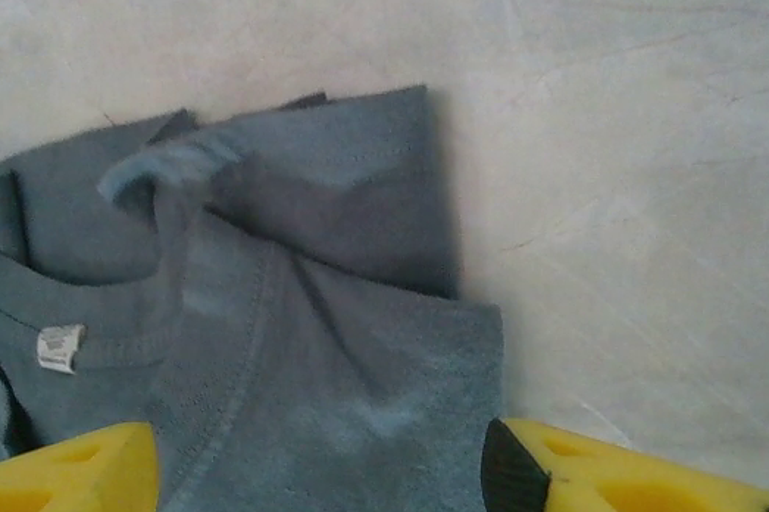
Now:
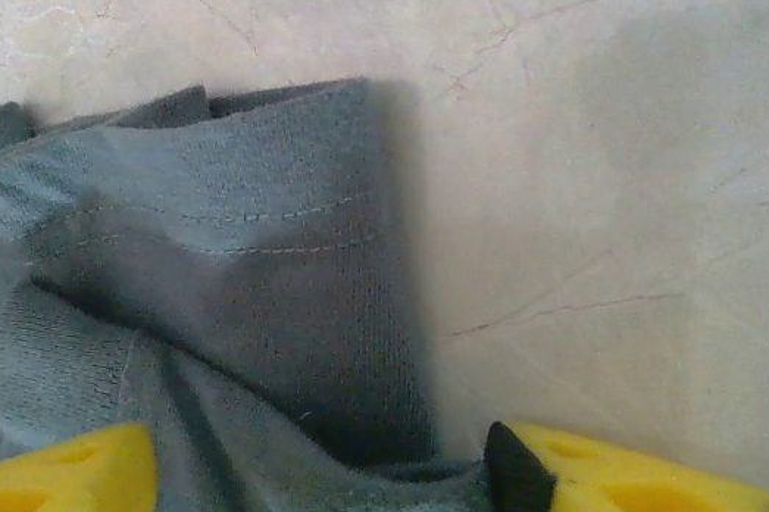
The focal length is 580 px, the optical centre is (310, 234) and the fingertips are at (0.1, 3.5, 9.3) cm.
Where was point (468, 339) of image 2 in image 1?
[511, 252]
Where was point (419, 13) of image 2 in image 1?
[491, 62]
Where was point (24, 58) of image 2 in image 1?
[213, 79]
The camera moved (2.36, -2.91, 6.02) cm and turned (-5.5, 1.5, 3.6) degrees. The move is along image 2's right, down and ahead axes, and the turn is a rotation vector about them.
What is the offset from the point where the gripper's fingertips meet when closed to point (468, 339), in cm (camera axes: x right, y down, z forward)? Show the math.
In image 1: (511, 252)
Lens distortion: small
With the camera's turn undone = (511, 252) rotated by (5.5, -1.5, -3.6) degrees = (494, 184)
Parallax in y = 184 - 339 = -155 px
Pixels from centre = 184 - 234 = -50 px
Depth = (focal length * move down - pixels from centre * move ahead) / parallax = (580 * (-2.91) - (-50) * 6.02) / (-155) = (-1687.8 - (-301)) / (-155) = -1386.8 / (-155) = 8.9 cm
Right of the camera = (x - centre x) * depth / focal length = (468 - 310) * 8.9 / 580 = 2.4 cm
Down from the camera = (y - centre y) * depth / focal length = (339 - 234) * 8.9 / 580 = 1.6 cm
Offset = (right, down, depth) - fingertips = (2.4, 1.6, 8.9) - (0.1, 3.5, 9.3) = (2.3, -1.9, -0.4) cm
Between the fingers? maybe
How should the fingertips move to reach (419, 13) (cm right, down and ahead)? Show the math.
In image 1: (491, 62)
Lens distortion: small
With the camera's turn undone = (491, 62) rotated by (5.5, -1.5, -3.6) degrees = (467, -10)
Parallax in x = 467 - 419 = 48 px
Pixels from centre = 467 - 310 = 157 px
Depth = (focal length * move right - pixels from centre * move ahead) / parallax = (580 * 2.36 - 157 * 6.02) / 48 = (1368.8 - 945.14) / 48 = 423.66 / 48 = 8.8 cm
Right of the camera = (x - centre x) * depth / focal length = (419 - 310) * 8.8 / 580 = 1.7 cm
Down from the camera = (y - centre y) * depth / focal length = (13 - 234) * 8.8 / 580 = -3.4 cm
Offset = (right, down, depth) - fingertips = (1.7, -3.4, 8.8) - (0.1, 3.5, 9.3) = (1.6, -6.9, -0.5) cm
Between the fingers? no
